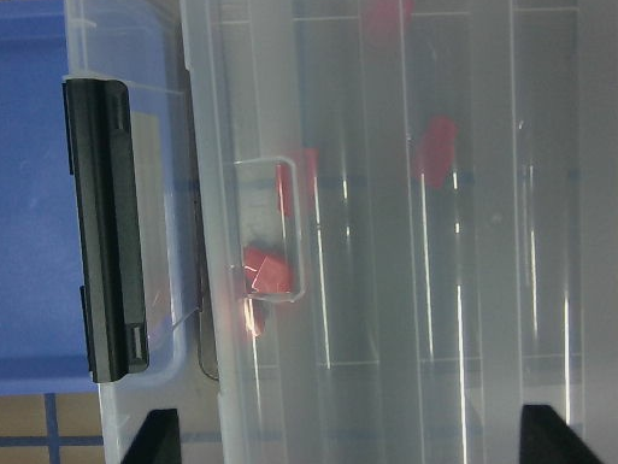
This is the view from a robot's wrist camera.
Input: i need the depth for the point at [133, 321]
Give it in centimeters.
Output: 33.5 centimeters
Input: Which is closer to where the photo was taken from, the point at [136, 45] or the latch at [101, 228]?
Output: the latch at [101, 228]
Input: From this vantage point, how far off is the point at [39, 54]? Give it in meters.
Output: 0.463 meters
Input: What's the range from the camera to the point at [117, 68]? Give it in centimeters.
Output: 34.5 centimeters
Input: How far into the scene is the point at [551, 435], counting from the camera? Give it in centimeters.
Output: 12.9 centimeters
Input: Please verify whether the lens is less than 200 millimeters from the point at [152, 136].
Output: nope
